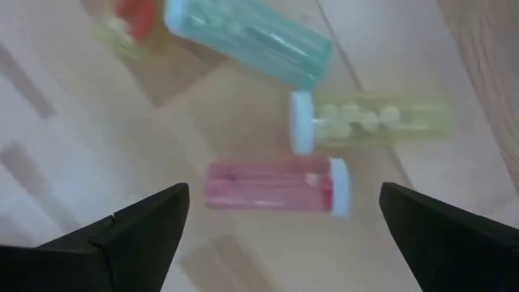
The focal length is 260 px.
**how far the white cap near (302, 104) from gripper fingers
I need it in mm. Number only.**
36

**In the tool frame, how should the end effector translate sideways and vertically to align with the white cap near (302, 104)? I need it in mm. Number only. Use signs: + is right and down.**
6, -35

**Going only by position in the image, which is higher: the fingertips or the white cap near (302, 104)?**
The white cap near (302, 104)

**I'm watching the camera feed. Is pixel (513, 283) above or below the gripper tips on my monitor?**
Below

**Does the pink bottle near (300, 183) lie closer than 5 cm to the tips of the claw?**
Yep

